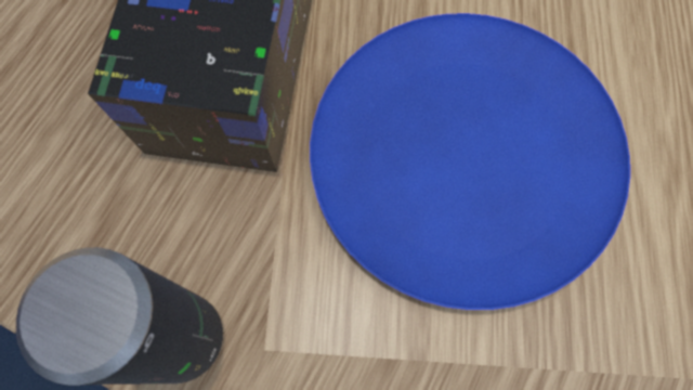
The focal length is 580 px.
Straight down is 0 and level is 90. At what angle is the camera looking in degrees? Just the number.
18

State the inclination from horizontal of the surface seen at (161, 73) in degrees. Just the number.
0

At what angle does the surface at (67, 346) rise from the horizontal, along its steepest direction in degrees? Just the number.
0

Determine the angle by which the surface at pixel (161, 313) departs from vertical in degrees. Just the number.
0

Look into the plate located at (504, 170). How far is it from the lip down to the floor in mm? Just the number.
13

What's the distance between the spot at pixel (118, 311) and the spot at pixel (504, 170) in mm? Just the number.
251

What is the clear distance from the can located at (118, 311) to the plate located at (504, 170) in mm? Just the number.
84

